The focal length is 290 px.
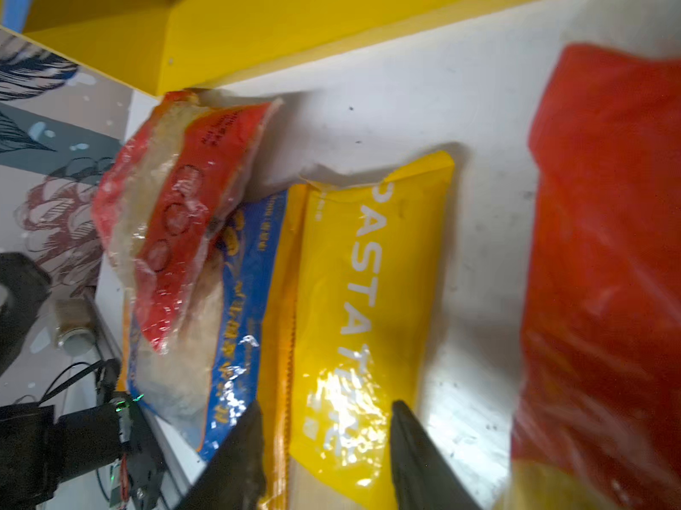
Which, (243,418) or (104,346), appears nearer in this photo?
(243,418)

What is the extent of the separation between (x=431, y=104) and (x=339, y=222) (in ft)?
0.25

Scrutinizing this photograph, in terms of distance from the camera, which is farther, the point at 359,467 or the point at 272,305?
the point at 272,305

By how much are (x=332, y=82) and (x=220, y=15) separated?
0.572ft

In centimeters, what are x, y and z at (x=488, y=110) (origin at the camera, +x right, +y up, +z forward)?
(6.9, 6.3, 13.7)

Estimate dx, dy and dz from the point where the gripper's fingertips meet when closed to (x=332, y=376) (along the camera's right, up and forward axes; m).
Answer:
(0.000, -0.008, 0.050)

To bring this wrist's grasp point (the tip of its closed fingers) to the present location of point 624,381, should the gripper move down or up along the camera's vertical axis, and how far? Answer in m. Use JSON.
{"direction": "up", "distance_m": 0.025}

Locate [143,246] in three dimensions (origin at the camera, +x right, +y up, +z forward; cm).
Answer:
(-14.1, 0.6, 19.7)

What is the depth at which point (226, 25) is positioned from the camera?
26.5 centimetres

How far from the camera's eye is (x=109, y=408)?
0.34 metres

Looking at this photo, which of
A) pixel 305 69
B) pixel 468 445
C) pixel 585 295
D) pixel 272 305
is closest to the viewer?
pixel 585 295

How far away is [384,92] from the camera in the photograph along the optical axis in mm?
170

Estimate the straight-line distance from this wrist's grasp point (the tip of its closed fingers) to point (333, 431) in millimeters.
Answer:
57

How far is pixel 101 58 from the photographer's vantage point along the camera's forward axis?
1.002 feet

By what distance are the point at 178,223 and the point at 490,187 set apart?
0.620 ft

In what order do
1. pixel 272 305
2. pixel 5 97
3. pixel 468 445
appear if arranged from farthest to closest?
pixel 5 97, pixel 272 305, pixel 468 445

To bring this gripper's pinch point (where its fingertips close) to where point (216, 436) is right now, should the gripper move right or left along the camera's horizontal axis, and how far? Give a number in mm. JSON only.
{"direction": "left", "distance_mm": 69}

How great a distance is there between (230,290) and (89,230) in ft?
1.71

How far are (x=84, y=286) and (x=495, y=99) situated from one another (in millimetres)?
701

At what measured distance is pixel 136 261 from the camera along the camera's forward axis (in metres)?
0.20

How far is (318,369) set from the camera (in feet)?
0.50

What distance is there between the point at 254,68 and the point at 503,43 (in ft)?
0.61

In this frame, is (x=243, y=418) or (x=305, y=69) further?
(x=305, y=69)

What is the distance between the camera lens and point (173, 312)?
197 mm

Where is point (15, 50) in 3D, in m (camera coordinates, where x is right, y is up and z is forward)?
(-0.468, 0.274, 0.383)

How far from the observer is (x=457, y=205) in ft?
0.47

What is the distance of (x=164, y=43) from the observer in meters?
0.35
